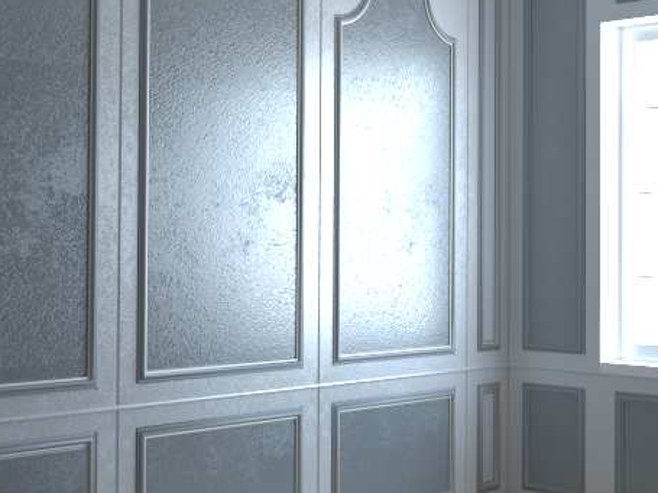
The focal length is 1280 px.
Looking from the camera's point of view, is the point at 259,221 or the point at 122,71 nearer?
the point at 122,71

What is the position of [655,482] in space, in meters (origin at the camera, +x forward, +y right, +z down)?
(5.68, 1.43, 1.03)

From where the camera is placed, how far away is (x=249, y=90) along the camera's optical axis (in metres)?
4.91

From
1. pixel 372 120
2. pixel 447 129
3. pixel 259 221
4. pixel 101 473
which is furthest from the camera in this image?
pixel 447 129

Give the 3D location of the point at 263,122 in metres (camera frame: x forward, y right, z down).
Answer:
(4.97, -0.25, -0.48)

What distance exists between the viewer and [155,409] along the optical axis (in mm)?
4581

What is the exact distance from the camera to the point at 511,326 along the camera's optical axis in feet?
20.3

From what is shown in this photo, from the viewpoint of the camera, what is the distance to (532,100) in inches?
240

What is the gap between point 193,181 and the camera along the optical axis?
4.71 metres

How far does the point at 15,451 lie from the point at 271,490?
47.9 inches

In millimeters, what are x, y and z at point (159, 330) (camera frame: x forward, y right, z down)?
(4595, -608, 301)

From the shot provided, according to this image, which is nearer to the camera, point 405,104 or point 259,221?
point 259,221

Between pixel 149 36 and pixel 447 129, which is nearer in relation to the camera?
pixel 149 36

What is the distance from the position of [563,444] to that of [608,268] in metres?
0.84

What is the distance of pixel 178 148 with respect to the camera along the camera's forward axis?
4653mm

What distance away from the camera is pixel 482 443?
6022 millimetres

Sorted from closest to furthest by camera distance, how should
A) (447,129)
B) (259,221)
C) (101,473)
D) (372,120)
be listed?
(101,473), (259,221), (372,120), (447,129)

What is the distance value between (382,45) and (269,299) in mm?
1266

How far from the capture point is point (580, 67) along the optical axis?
5914 millimetres

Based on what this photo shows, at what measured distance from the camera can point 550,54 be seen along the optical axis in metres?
6.04

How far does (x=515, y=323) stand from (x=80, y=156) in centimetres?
262

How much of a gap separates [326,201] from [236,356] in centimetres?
78

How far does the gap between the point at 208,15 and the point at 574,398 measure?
99.2 inches
